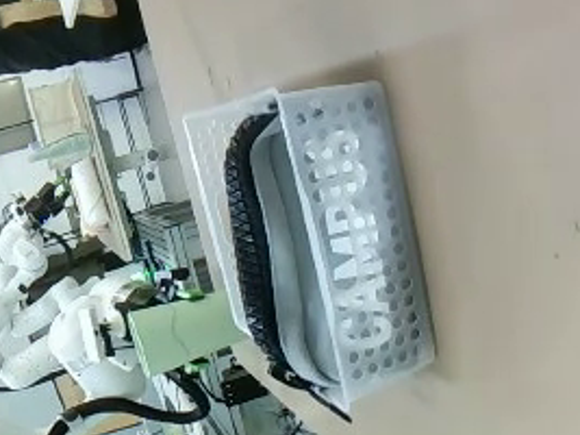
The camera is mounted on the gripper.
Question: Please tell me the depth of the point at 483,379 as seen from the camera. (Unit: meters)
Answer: Estimated at 0.470 m.

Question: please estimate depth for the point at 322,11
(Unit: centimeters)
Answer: Roughly 55.2 cm.

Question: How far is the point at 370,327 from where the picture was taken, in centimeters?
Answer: It's roughly 50.3 cm from the lens.

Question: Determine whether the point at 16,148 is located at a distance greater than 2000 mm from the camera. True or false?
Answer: True

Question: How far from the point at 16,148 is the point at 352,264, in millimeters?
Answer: 4999 mm or so.

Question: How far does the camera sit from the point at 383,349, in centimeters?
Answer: The point at 383,349 sits about 50.7 cm away.

